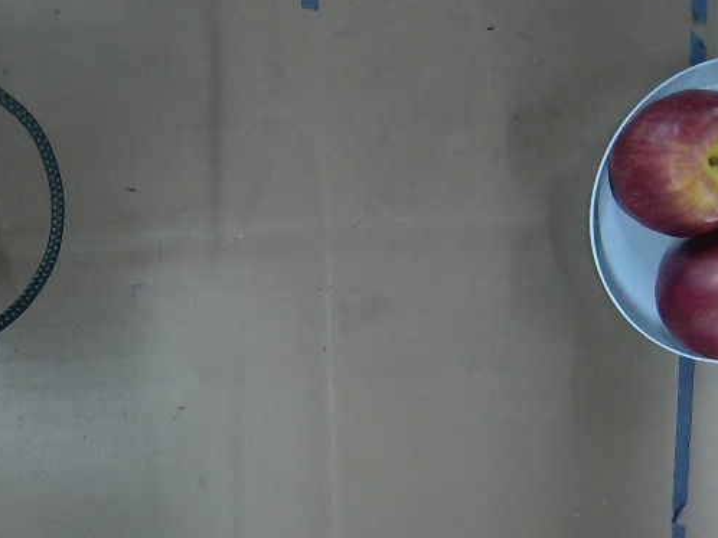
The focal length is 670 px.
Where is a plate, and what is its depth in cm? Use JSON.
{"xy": [629, 251], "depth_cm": 41.1}
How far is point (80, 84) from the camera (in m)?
0.403
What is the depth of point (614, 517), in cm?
44.3
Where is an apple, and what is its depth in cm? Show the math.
Location: (681, 162)
Opposite edges: (680, 91), (680, 235)
Size in pixels = 235 - 91 = 144 px
Physical size ≈ 7.8 cm
Depth = focal length * physical size / size in pixels = 670 * 7.8 / 144 = 36.3 cm
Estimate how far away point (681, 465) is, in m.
0.439
